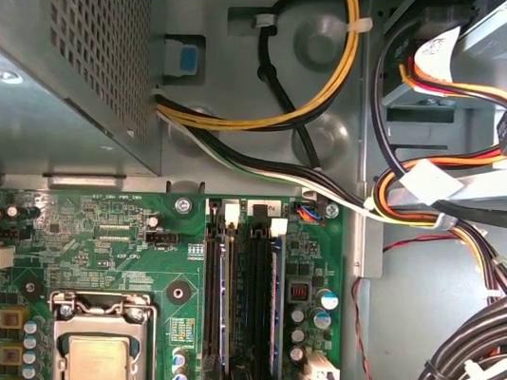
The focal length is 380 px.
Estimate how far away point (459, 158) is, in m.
0.132
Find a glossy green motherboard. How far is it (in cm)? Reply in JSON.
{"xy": [119, 238], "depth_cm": 18.7}
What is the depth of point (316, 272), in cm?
18.4
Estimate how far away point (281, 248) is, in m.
0.157
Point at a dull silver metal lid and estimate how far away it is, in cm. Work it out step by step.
Pixel: (97, 367)
Endpoints: (66, 367), (130, 371)
Size in pixels = √((130 - 66)² + (371 - 367)²) = 64 px
True size ≈ 3.2 cm
Distance = focal length · true size / size in pixels = 380 · 3.2 / 64 = 19.0 cm
